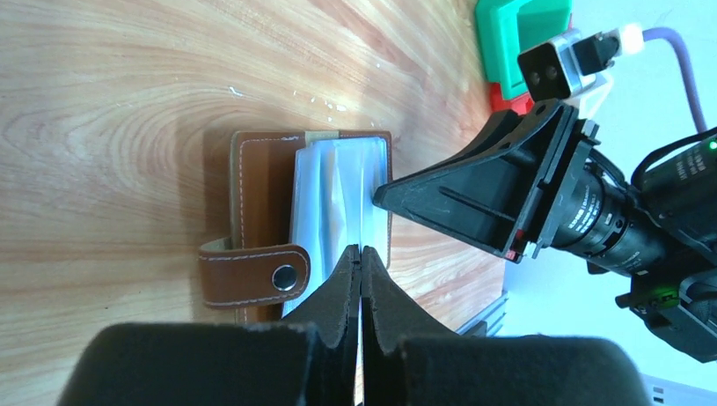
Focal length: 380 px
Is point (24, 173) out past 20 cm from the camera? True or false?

false

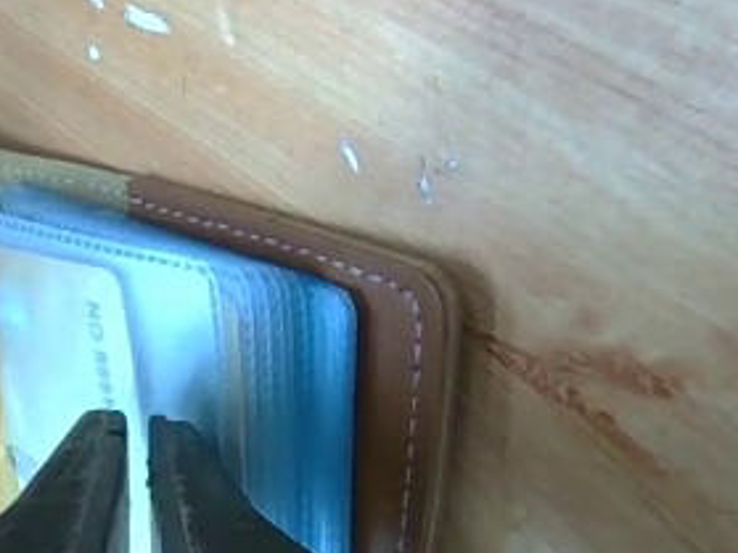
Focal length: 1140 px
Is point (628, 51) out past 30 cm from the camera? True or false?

false

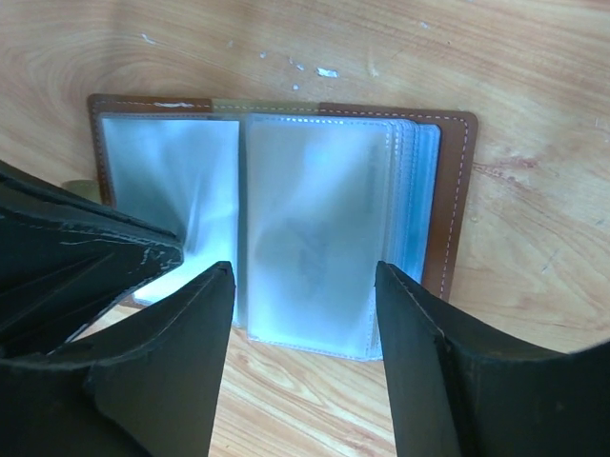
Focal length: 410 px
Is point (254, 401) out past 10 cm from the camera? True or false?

true

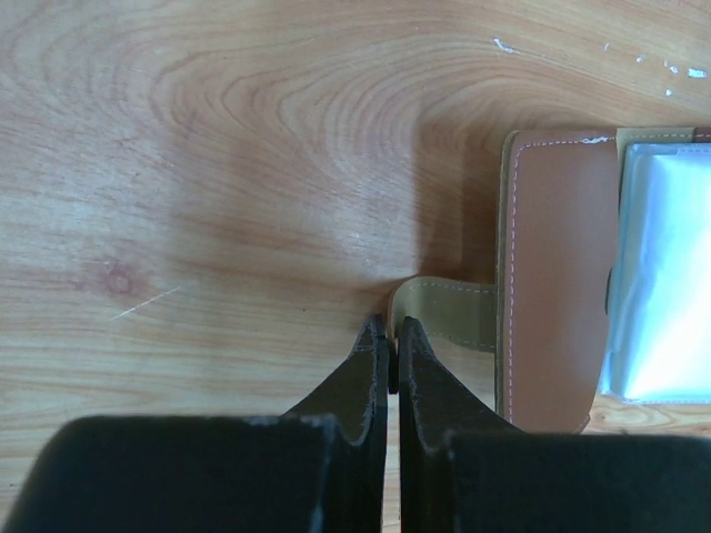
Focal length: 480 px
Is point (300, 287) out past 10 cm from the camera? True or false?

true

